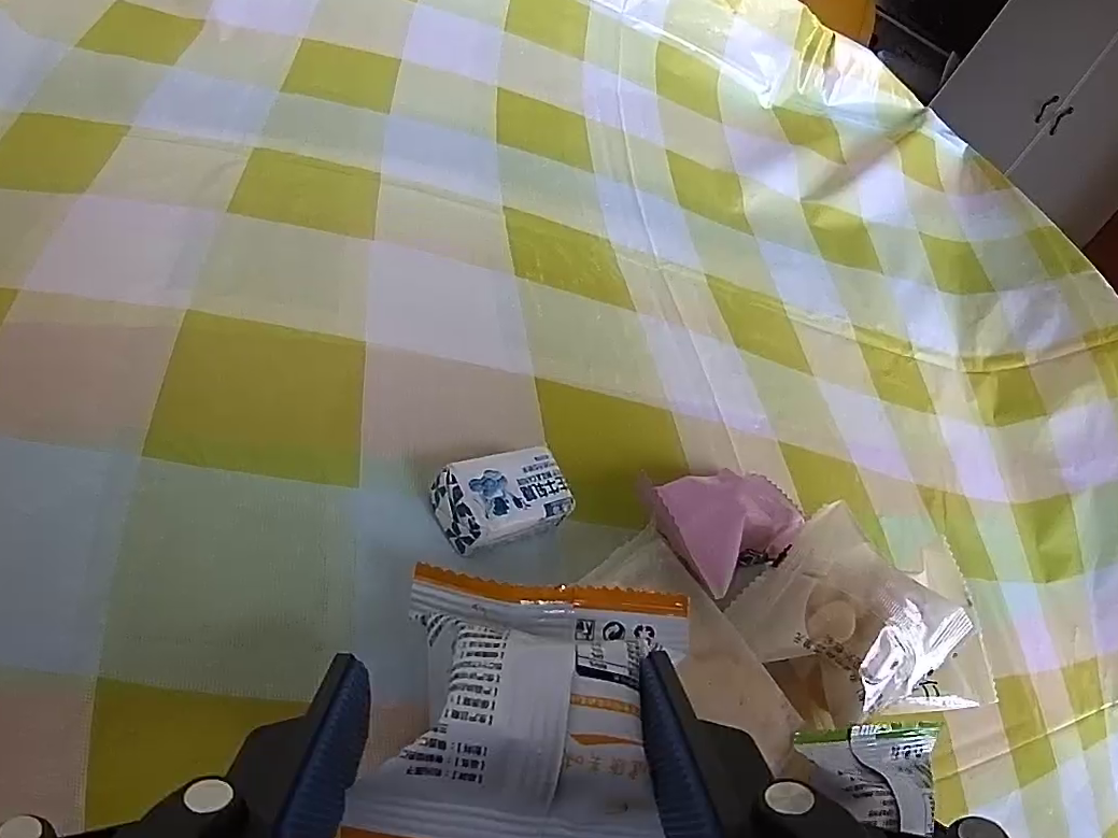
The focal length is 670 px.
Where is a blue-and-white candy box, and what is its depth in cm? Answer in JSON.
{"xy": [501, 500], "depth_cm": 16.5}
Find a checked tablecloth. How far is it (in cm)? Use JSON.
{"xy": [178, 221], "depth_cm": 19.4}
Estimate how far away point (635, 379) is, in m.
0.24
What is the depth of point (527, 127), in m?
0.32
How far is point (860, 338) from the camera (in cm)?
35.3
